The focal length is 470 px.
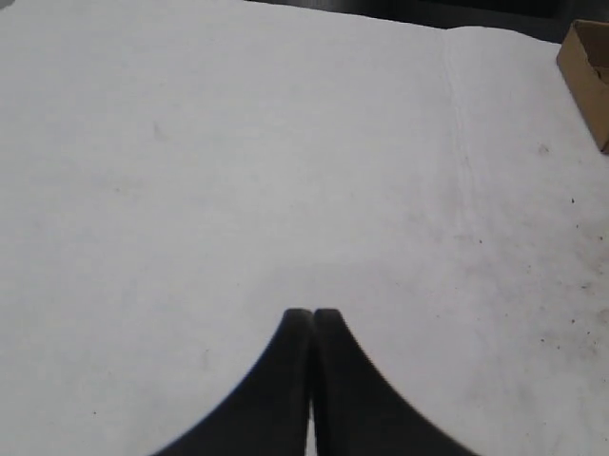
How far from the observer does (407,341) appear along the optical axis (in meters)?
0.225

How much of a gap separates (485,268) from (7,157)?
0.944 feet

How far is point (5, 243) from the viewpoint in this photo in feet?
0.793

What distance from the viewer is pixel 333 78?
39.1 centimetres

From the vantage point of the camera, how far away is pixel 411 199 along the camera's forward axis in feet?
0.973

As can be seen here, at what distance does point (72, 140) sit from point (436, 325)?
246 mm

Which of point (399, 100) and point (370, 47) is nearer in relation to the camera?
point (399, 100)

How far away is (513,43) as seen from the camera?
0.470 m

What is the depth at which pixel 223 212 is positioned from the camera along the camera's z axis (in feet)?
0.892

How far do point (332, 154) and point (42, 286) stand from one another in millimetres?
187

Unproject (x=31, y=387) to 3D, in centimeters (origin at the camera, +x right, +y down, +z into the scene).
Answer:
(-11.2, 7.4, 19.4)

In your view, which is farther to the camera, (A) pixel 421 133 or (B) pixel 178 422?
(A) pixel 421 133

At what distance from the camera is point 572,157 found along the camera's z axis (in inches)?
13.62

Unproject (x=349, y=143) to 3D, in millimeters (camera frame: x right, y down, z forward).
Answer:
(31, -45, 330)

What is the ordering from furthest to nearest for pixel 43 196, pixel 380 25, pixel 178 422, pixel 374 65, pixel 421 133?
pixel 380 25
pixel 374 65
pixel 421 133
pixel 43 196
pixel 178 422

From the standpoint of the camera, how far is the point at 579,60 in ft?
1.329

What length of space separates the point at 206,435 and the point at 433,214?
0.244m

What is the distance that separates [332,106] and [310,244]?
140 millimetres

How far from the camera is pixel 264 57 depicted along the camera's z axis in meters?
0.402

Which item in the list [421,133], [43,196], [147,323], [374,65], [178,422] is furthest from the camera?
[374,65]

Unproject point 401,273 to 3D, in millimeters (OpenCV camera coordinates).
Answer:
(52, 35, 254)

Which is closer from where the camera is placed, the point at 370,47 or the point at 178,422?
the point at 178,422

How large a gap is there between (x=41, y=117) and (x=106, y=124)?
42 mm
